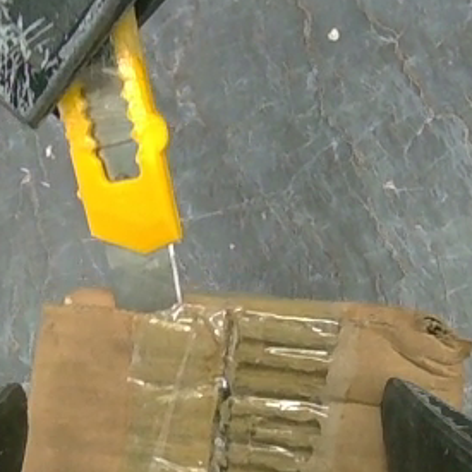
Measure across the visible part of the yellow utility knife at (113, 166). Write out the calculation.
Actual size: about 2.2 cm
Edges: (76, 176), (165, 154)
Size in the image = sqrt((165 - 76)^2 + (176 - 154)^2) = 92 px
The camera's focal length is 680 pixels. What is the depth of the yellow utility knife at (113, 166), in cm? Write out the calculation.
Depth = focal length * actual size / size in the image = 680 * 2.2 / 92 = 16.3 cm
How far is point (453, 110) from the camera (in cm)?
36.0
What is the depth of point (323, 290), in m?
0.379
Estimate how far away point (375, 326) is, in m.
0.157
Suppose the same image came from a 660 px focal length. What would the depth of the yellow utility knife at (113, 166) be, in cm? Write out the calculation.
Depth = focal length * actual size / size in the image = 660 * 2.2 / 92 = 15.8 cm
